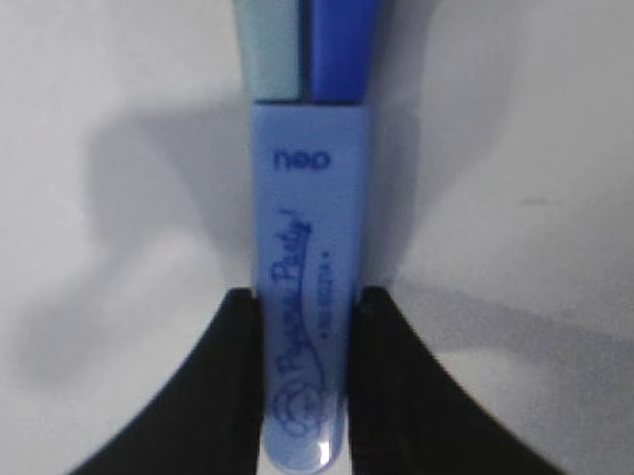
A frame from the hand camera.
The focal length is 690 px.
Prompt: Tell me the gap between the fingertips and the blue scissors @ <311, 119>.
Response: The fingertips are 0.038 metres from the blue scissors @ <311, 119>.

